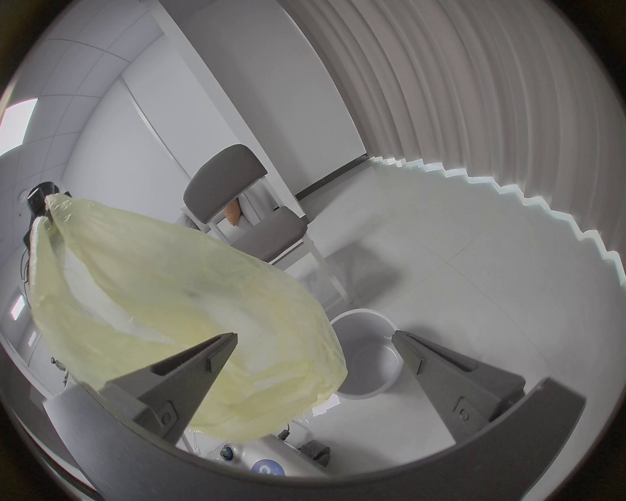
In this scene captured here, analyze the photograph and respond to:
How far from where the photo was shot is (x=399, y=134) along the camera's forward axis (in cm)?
121.2

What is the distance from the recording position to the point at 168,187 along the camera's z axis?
5.208 ft

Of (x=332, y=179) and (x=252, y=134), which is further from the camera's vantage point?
(x=332, y=179)

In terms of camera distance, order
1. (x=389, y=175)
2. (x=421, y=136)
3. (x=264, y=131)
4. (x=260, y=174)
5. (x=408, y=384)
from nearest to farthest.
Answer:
(x=408, y=384), (x=260, y=174), (x=421, y=136), (x=389, y=175), (x=264, y=131)

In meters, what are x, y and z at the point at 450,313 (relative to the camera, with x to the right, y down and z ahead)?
(0.489, 0.223, 0.478)

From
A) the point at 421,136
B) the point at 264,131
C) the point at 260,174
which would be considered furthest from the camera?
the point at 264,131

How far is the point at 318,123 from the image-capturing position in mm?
1661

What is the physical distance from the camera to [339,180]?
1939 mm

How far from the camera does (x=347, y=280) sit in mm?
844

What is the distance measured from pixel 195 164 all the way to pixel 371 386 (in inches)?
93.13

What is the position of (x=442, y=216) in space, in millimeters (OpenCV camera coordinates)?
(718, -190, 790)

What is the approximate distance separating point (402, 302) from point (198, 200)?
3.188ft

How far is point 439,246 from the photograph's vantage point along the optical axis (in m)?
0.68

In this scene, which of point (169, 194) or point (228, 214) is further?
point (169, 194)

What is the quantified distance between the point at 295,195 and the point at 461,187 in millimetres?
1727

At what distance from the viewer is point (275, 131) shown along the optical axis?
1.63 metres

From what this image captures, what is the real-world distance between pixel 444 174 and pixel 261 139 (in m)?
1.82

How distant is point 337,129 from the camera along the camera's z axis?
68.29 inches

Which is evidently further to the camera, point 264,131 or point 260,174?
point 264,131

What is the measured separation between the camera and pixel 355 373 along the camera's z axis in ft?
1.64

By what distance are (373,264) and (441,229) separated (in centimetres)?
41.0

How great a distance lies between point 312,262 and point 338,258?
0.18m

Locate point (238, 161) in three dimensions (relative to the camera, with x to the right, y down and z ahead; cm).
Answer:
(-32.2, -38.4, 64.5)
